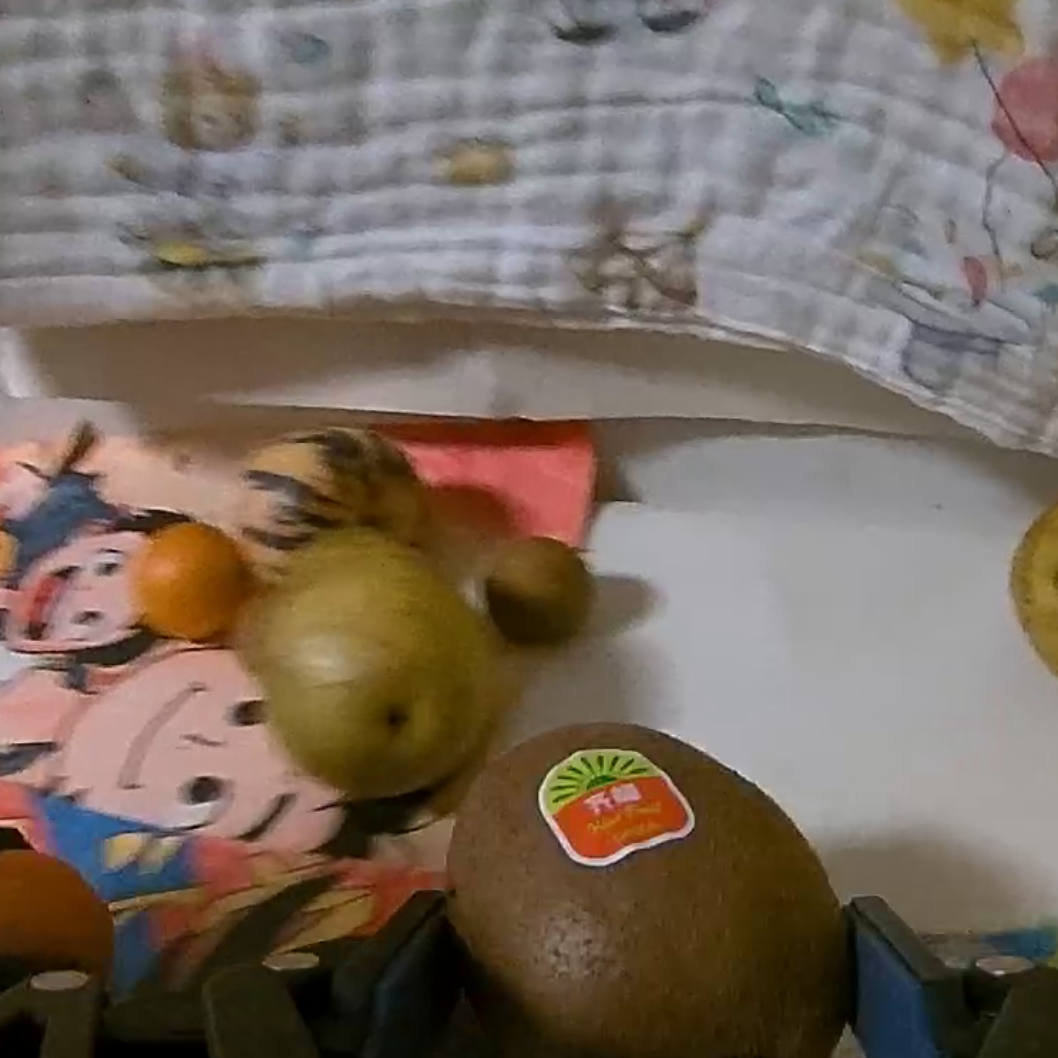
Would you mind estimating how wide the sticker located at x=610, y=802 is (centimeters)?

1.6 cm

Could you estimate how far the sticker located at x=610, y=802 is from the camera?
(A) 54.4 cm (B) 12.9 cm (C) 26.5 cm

B

